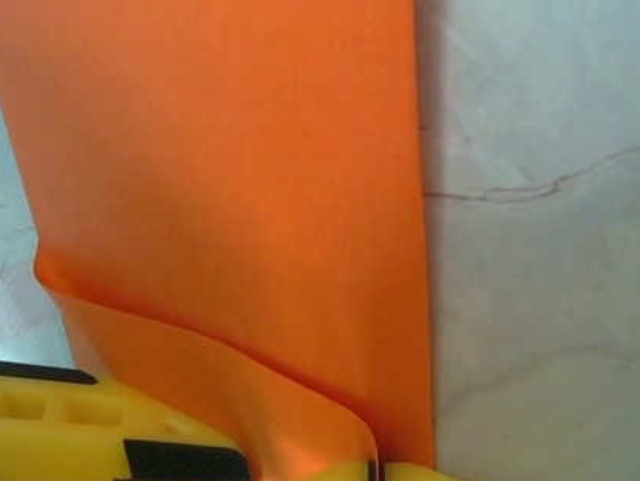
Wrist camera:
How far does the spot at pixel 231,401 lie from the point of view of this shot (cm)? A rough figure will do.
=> 11 centimetres
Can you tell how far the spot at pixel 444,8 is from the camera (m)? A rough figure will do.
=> 0.06 metres
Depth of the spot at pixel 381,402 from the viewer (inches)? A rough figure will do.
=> 3 inches
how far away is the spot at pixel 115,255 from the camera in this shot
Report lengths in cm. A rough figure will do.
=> 12 centimetres
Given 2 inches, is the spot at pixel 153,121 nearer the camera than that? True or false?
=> false
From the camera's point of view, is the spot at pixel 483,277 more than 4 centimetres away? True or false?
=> true
